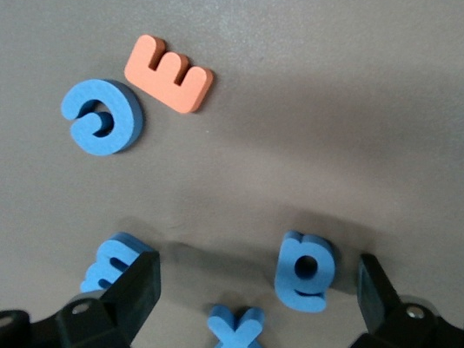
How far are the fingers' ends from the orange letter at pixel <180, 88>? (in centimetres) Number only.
9.5
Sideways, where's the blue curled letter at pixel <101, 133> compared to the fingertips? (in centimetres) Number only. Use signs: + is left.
6.8
